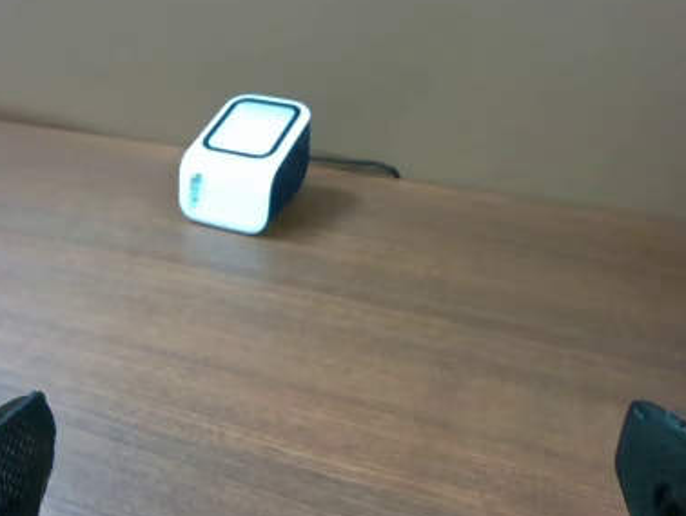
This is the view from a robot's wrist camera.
Operator: In this image, is the white barcode scanner narrower than 5.8 cm? (Y/N)
Robot: N
Operator: From the camera, how far is the white barcode scanner? Tell me briefly.
Robot: The white barcode scanner sits about 50.4 cm away.
